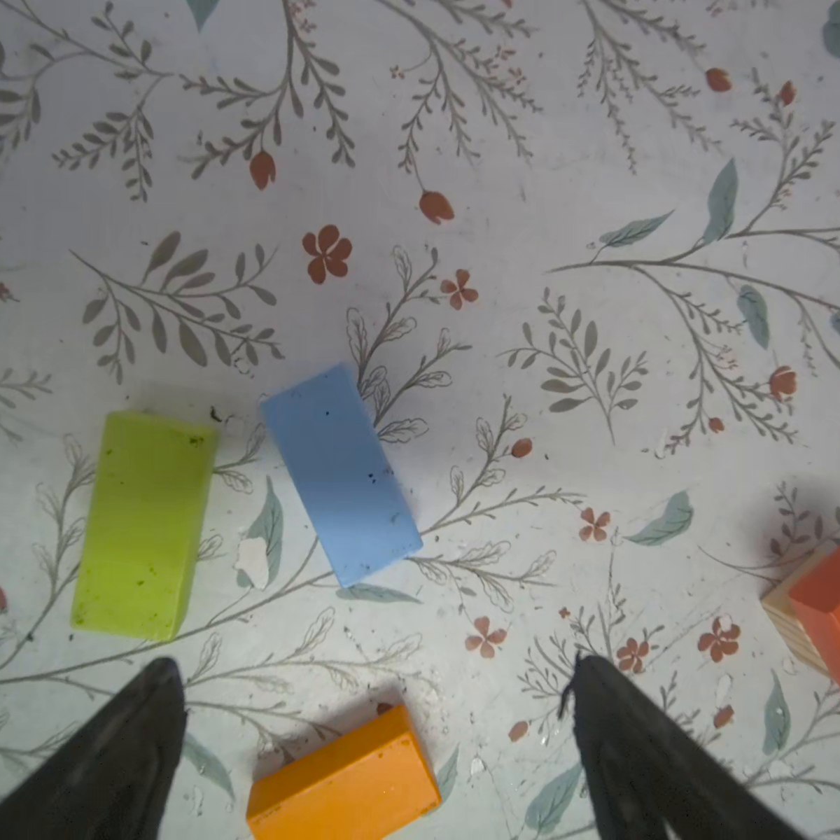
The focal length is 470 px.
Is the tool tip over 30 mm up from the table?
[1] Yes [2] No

1

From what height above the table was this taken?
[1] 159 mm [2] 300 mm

1

